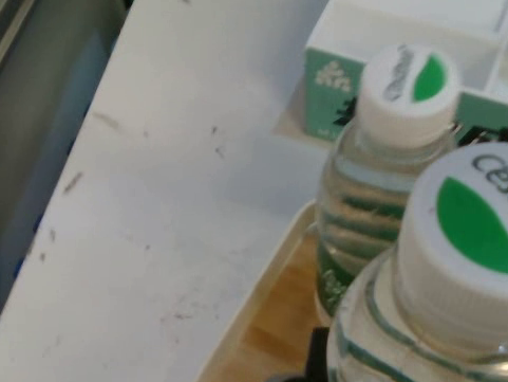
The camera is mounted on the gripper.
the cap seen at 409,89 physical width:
3.1cm
